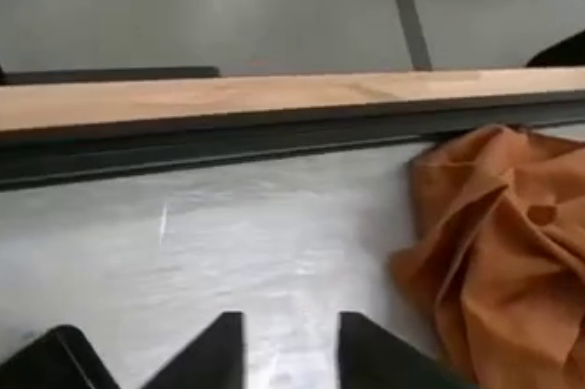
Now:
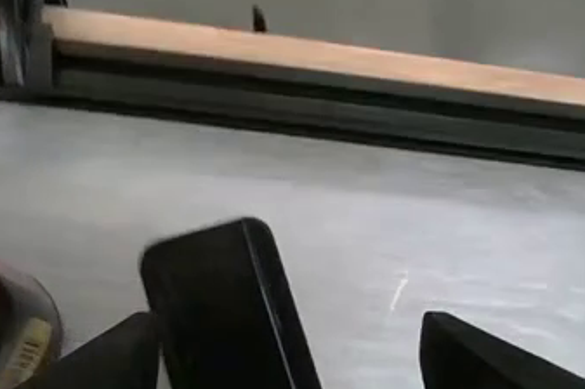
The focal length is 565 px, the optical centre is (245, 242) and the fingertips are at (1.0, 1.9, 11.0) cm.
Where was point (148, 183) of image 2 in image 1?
out of view
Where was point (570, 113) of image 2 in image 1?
[277, 117]
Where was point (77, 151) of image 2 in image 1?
out of view
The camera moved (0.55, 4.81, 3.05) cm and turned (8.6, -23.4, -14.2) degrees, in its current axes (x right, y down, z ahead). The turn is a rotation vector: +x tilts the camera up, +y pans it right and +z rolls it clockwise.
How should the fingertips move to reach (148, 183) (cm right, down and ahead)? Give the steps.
In image 1: out of view, so can't triangulate
Depth ≈ 21.3 cm
Right of the camera = (x − centre x) × depth ÷ focal length = (148 − 245) × 21.3 ÷ 565 = -3.7 cm
Down from the camera = (y − centre y) × depth ÷ focal length = (183 − 242) × 21.3 ÷ 565 = -2.2 cm
From the fingertips = (right, down, depth) − fingertips = (-3.7, -2.2, 21.3) − (1.0, 1.9, 11.0) = (-4.7, -4.1, 10.3) cm
Between the fingers? no
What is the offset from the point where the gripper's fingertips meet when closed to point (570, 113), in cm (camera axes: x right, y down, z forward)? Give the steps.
In image 1: (277, 117)
Lens distortion: small
Without the rotation = (277, 117) rotated by (-8.6, 23.4, 14.2) degrees = (546, 238)
Disparity in y = 238 − 113 = 125 px
Pixels from centre = 238 − 242 = -4 px
Depth = (focal length × move down − pixels from centre × move ahead) ÷ disparity = (565 × 4.81 − (-4) × 3.05) ÷ 125 = (2717.65 − (-12.2)) ÷ 125 = 2729.85 ÷ 125 = 21.8 cm
Right of the camera ≈ 12.7 cm
Down from the camera ≈ -5.0 cm
From the fingertips = (right, down, depth) − fingertips = (12.7, -5.0, 21.8) − (1.0, 1.9, 11.0) = (11.7, -6.9, 10.8) cm
Between the fingers? no
